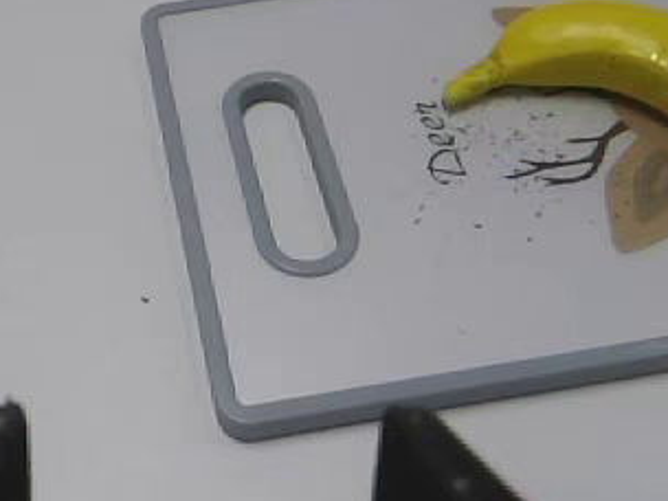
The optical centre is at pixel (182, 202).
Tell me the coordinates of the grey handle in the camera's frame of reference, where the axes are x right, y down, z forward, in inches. (1.4, -2.0, 18.8)
